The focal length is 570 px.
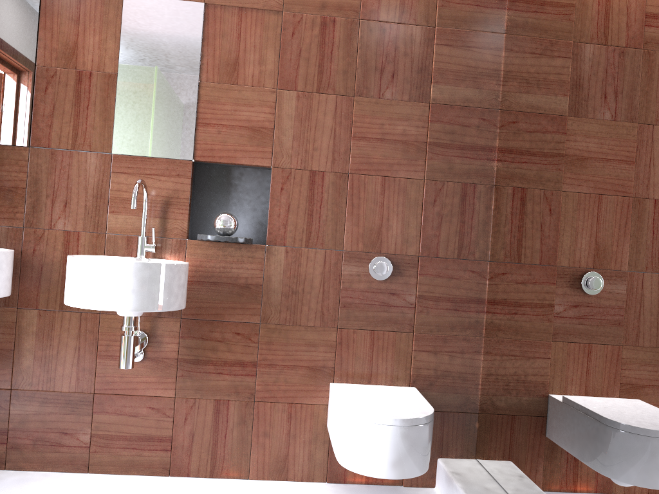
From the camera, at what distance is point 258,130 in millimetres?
2314

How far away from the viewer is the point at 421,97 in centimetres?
236

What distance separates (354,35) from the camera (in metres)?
2.34

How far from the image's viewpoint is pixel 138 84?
7.45 ft

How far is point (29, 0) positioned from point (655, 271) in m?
2.37

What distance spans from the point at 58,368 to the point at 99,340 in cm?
19

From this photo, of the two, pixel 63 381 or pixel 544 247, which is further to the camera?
pixel 63 381

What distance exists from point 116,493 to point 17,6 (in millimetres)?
1904

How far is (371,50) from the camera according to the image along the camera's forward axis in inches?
92.4

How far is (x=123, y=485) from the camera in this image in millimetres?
2172

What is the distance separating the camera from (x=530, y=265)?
1982 mm

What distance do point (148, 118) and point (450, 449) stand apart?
72.0 inches

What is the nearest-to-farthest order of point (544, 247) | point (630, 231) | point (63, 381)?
point (630, 231)
point (544, 247)
point (63, 381)

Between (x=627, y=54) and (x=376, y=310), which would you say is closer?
(x=627, y=54)

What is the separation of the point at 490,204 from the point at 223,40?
1281 millimetres

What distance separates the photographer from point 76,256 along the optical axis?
6.28ft

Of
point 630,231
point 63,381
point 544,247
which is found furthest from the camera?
point 63,381

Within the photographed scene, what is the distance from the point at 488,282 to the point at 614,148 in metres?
0.95

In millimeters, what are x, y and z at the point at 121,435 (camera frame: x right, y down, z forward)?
(-825, 751, 2268)

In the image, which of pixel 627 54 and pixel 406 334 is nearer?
pixel 627 54

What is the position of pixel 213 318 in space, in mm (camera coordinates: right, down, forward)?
(-465, 286, 2297)

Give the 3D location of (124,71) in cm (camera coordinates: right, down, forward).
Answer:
(-81, -70, 227)

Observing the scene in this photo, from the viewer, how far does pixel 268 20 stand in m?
2.32
